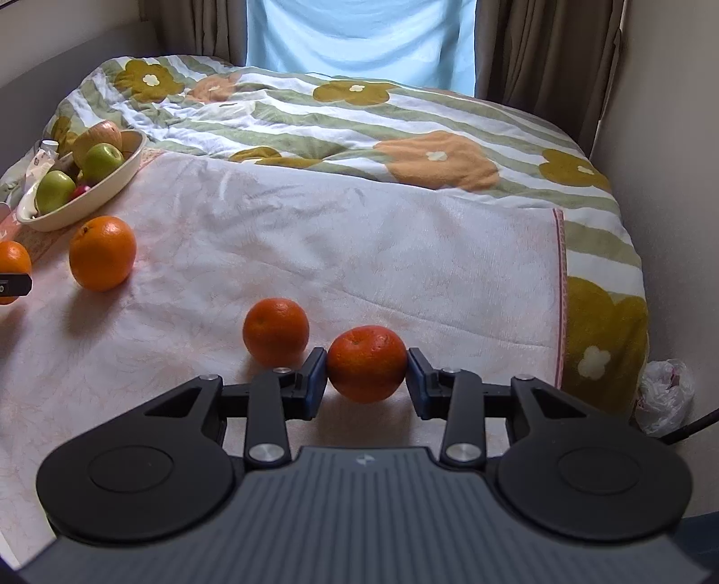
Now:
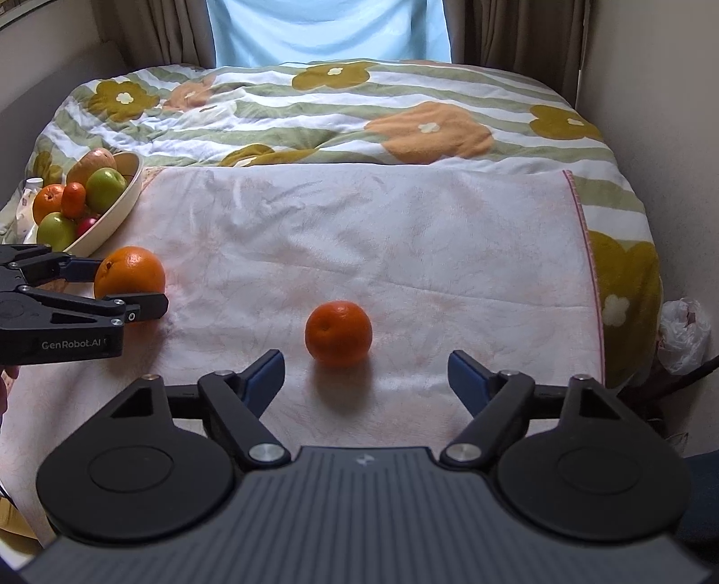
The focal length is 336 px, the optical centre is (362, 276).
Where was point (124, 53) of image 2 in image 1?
[160, 35]
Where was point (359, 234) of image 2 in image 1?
[326, 240]
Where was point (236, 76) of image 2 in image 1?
[261, 77]
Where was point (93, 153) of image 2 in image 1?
[102, 125]
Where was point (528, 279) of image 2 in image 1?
[490, 310]
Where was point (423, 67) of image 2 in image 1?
[443, 97]
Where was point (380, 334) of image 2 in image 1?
[321, 339]
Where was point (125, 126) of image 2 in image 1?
[146, 107]
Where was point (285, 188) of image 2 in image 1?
[268, 187]
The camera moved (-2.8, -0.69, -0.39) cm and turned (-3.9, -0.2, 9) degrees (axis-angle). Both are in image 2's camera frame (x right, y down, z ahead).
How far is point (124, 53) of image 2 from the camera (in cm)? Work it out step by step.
Same point in image 1: (160, 35)
Lens distortion: too large to triangulate
Depth by eye ~ 109.7 cm
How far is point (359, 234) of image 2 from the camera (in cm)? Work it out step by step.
Same point in image 1: (326, 240)
Lens distortion: small
Without the rotation = (326, 240) rotated by (3.9, 0.2, -9) degrees = (320, 223)
Disparity in x = 320 - 359 = -39 px
Pixels from centre = 320 - 362 = -42 px
Depth = (focal length * move right - pixels from centre * move ahead) / disparity = (336 * (-2.8) - (-42) * (-0.39)) / (-39) = (-940.8 - 16.38) / (-39) = -957.18 / (-39) = 24.5 cm
